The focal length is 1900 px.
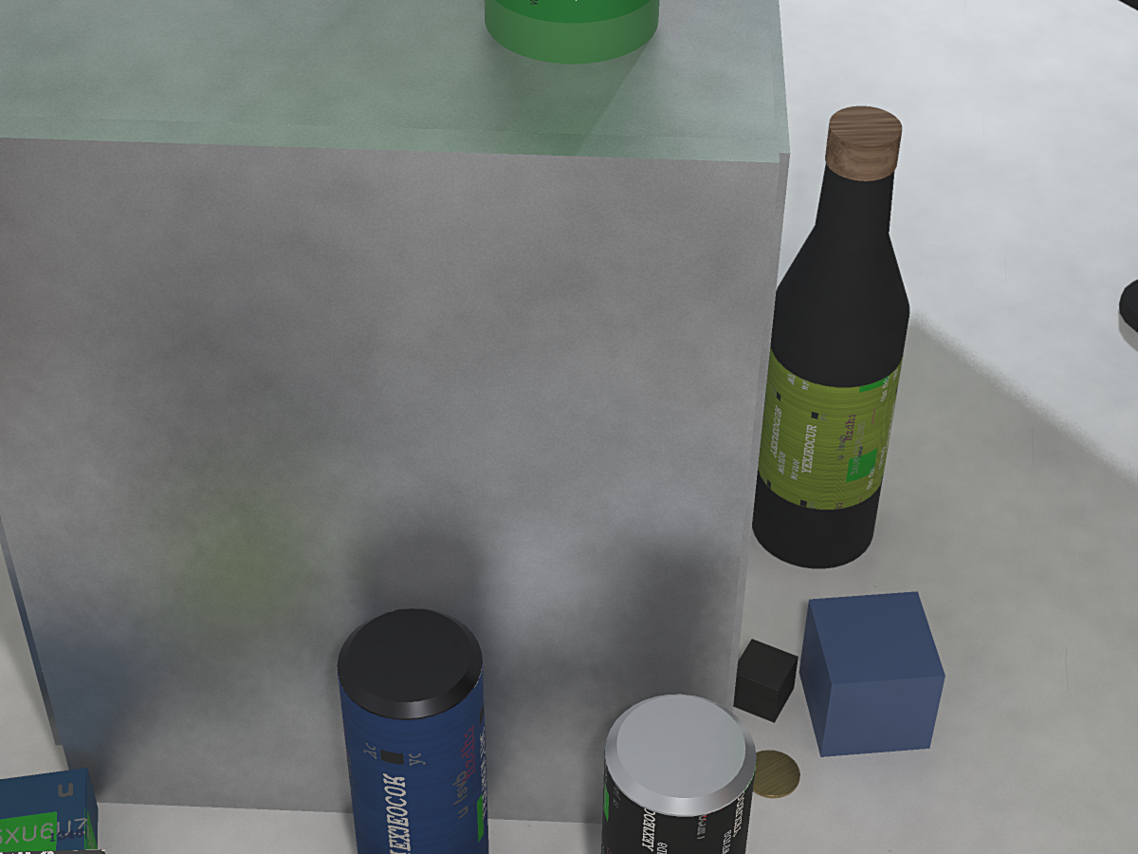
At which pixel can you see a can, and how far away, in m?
(415,734), 0.682 m

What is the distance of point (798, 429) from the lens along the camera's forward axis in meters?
0.857

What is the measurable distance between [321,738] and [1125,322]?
0.528 m

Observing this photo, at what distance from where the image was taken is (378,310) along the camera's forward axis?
2.034 feet

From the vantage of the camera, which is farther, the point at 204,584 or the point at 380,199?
the point at 204,584

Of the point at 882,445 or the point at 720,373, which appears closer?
the point at 720,373

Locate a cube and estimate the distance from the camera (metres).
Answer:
(764, 679), 0.830 metres

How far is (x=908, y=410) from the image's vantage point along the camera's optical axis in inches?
39.26

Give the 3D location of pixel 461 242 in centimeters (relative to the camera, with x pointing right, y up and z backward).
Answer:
(-3.4, 5.8, -60.0)

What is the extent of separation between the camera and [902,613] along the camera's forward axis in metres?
0.825

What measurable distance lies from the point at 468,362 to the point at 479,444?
0.122 feet

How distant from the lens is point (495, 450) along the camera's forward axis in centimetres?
65.9

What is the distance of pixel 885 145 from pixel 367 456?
0.257 m

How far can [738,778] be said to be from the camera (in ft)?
2.144

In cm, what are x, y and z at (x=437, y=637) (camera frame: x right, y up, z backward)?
(-4.8, -7.7, -69.9)

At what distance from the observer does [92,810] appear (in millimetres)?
785

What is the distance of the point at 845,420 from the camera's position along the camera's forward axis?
0.847 m

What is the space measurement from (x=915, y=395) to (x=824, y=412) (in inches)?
6.93
